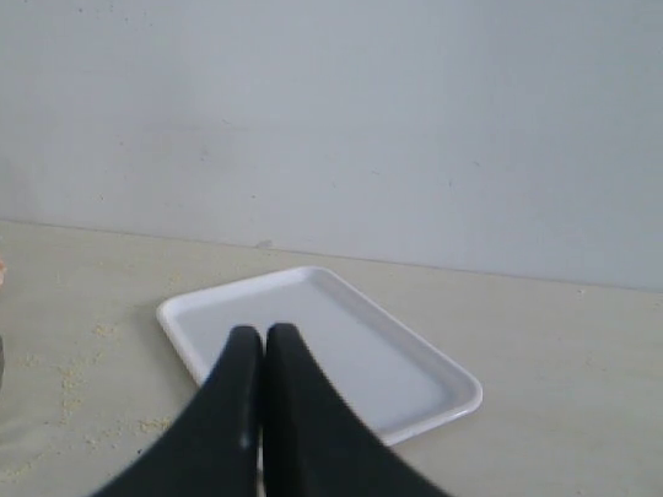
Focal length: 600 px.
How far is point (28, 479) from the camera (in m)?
0.40
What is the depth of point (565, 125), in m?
0.58
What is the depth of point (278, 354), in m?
0.10
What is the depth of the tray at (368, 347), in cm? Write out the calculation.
Real size: about 29.5 cm
Opposite edges: (174, 297), (481, 398)
Apparent size = sqrt((481 - 174)^2 + (398 - 297)^2) = 323 px
Depth = focal length * real size / apparent size = 600 * 29.5 / 323 = 54.8 cm
